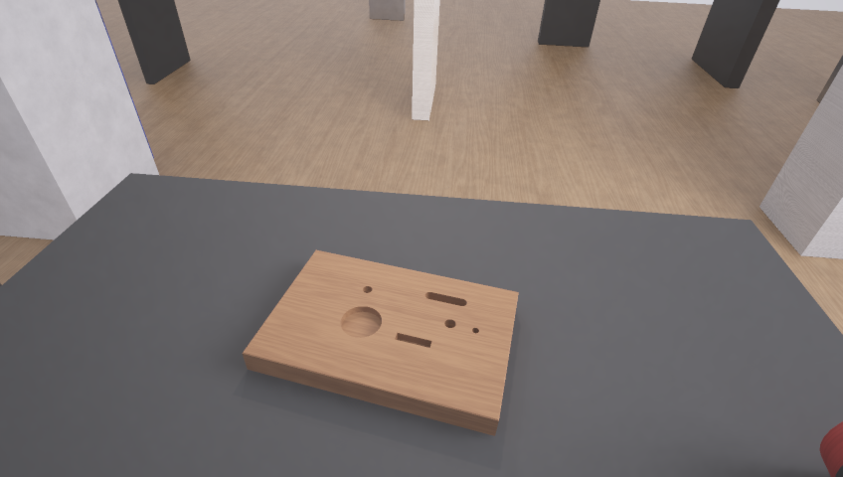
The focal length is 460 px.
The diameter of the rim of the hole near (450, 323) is 0.3 inches.
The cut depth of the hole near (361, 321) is 0.2 inches.
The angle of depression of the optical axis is 38°.
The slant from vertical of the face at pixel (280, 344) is 90°.
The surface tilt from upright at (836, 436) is 3°.
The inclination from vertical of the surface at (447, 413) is 0°.
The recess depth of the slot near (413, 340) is 0.2 inches.
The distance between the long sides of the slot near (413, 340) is 0.2 inches.
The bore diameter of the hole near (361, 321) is 1.0 inches.
